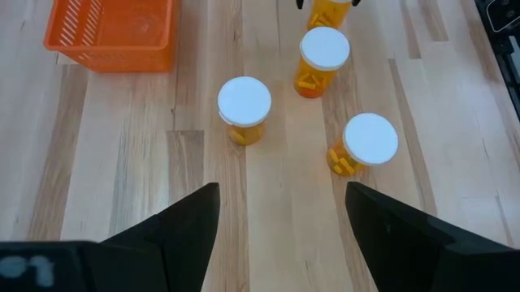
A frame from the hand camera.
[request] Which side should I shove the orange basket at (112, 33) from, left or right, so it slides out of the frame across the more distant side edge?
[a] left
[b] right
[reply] a
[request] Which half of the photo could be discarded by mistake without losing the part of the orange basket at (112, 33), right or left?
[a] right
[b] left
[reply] a
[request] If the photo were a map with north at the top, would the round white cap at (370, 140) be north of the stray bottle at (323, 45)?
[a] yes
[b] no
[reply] b
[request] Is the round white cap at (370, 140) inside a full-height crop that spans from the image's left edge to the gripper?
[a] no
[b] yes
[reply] a
